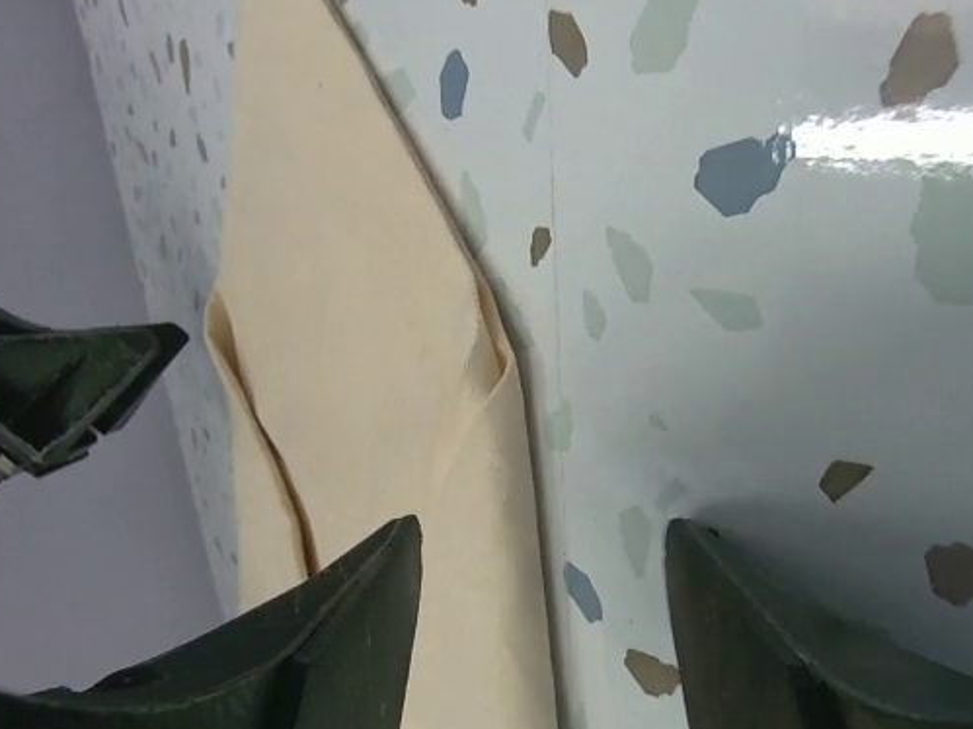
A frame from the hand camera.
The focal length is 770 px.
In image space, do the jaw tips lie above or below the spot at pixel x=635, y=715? In the photo, the jaw tips are above the spot at pixel x=635, y=715.
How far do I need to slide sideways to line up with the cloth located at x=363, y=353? The left-right offset of the cloth located at x=363, y=353 with respect to the end effector is 2.4 in left.
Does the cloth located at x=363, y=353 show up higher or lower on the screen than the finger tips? The cloth located at x=363, y=353 is higher in the picture.
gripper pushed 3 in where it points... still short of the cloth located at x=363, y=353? yes
